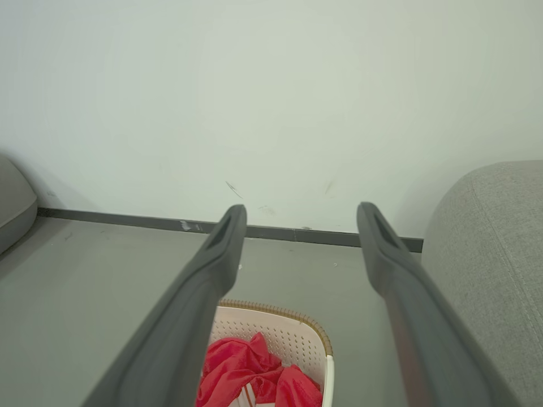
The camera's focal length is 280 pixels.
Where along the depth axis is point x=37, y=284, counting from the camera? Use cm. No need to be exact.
82
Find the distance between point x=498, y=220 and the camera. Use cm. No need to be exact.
29
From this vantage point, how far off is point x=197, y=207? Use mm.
833
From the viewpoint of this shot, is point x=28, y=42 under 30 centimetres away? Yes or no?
no
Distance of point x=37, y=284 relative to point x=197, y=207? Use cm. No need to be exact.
50
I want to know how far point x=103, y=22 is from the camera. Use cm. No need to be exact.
57
